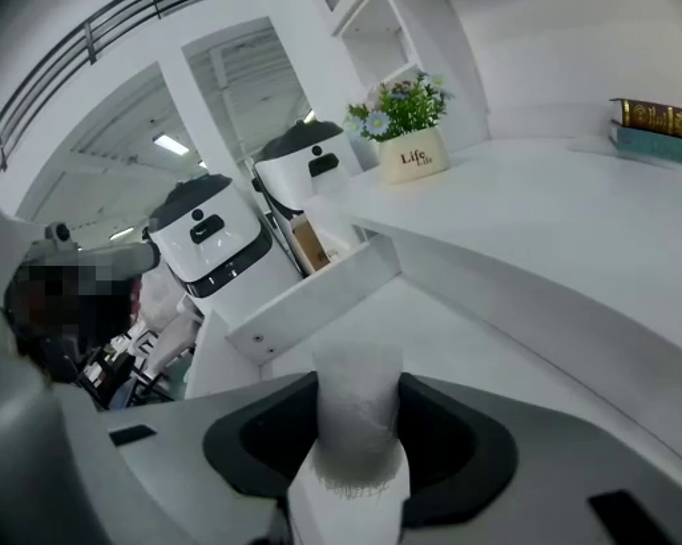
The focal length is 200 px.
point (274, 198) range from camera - 108 centimeters
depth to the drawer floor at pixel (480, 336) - 19 centimeters
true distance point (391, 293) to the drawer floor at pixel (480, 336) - 15 centimeters
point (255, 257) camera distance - 103 centimeters
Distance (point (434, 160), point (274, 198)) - 97 centimeters
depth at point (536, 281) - 8 centimeters
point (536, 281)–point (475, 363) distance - 13 centimeters
